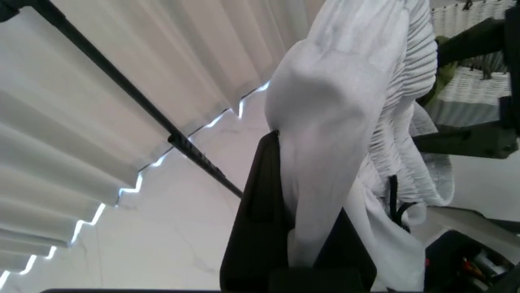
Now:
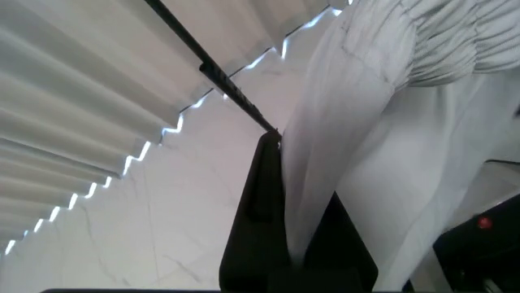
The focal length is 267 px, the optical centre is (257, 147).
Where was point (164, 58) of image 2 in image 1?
[125, 120]
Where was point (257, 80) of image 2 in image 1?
[217, 138]
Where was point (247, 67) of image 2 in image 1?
[206, 127]
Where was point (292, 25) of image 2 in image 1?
[247, 89]
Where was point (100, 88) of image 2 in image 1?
[54, 152]
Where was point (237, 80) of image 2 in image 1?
[197, 139]
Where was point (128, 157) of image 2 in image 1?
[79, 222]
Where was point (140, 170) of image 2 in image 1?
[93, 235]
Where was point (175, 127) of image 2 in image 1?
[133, 187]
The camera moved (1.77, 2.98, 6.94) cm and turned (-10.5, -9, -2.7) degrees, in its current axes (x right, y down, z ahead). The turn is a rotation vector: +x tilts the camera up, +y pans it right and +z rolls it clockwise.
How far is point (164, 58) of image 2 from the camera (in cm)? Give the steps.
Match in image 1: (125, 120)
Lens distortion: small
Corrected for the turn = (125, 120) rotated by (10.5, 9, 2.7) degrees = (173, 67)
Shift in x = 173 - 164 = 9 px, too small to triangulate
Depth ≈ 137.3 cm
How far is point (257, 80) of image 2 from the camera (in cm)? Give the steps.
Match in image 1: (217, 138)
Lens distortion: small
Corrected for the turn = (217, 138) rotated by (10.5, 9, 2.7) degrees = (261, 88)
Shift in y = 88 - 80 = 8 px, too small to triangulate
Depth ≈ 155.7 cm
